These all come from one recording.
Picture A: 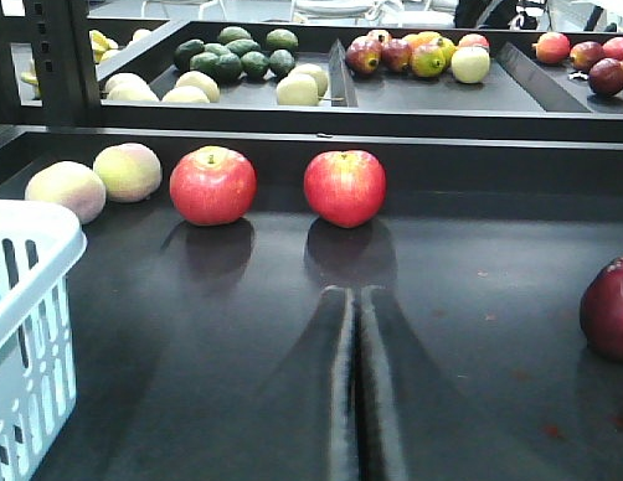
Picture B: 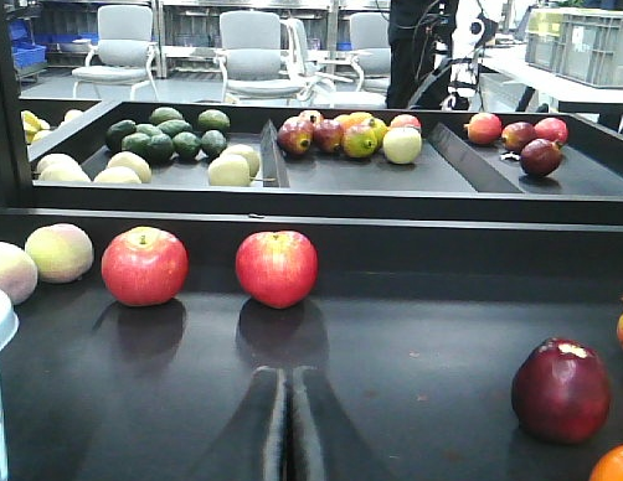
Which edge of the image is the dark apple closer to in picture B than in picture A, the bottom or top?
bottom

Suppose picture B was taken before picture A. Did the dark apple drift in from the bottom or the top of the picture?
the bottom

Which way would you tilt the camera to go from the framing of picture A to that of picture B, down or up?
up

